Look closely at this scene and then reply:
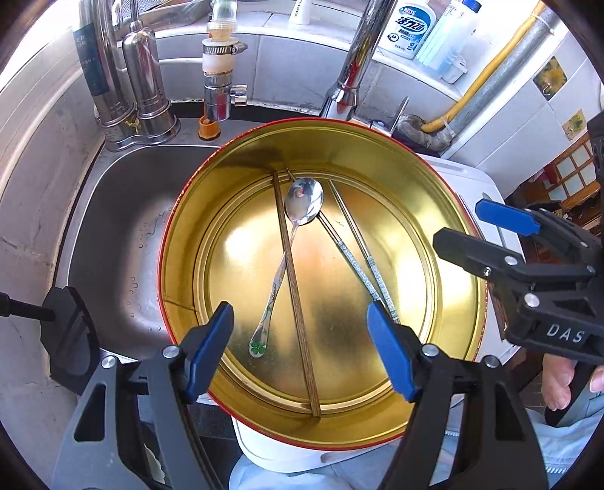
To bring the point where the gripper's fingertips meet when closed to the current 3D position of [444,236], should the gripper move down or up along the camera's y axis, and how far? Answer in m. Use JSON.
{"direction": "up", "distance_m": 0.041}

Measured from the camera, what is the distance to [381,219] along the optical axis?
0.262 meters

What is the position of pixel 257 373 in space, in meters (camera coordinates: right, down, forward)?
(-0.036, 0.111, 0.178)

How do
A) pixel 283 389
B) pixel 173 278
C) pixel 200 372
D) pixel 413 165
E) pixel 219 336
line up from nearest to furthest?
pixel 200 372 < pixel 219 336 < pixel 173 278 < pixel 283 389 < pixel 413 165

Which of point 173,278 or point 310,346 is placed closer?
point 173,278

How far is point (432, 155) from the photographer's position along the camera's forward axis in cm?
39.7

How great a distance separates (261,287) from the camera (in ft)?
0.682

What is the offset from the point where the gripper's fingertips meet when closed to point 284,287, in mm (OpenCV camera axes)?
(-14, 3, 81)

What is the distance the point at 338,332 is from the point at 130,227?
414mm

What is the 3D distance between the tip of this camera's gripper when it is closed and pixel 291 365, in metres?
0.090

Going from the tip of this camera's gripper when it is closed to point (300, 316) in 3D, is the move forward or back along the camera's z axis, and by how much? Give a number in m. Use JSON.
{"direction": "forward", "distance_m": 0.072}

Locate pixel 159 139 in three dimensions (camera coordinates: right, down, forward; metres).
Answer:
(-0.219, -0.168, 0.285)

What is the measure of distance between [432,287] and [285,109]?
38.2 centimetres

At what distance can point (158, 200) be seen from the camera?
1.270ft

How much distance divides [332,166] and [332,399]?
25.3 centimetres

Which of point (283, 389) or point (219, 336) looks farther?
point (283, 389)

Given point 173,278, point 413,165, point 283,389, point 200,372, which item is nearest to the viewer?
point 200,372

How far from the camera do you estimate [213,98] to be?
161 millimetres

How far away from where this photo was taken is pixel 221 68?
0.448 feet

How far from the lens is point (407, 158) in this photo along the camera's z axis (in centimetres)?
21.2

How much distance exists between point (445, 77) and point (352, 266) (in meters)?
0.445

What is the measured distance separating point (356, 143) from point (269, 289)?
6.79 inches

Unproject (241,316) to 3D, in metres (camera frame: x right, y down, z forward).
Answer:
(-0.052, 0.061, 0.195)

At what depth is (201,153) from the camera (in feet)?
1.034

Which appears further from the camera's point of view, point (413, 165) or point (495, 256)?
point (413, 165)

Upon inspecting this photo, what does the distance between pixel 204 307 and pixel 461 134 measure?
0.519 m

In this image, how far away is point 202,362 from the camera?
74mm
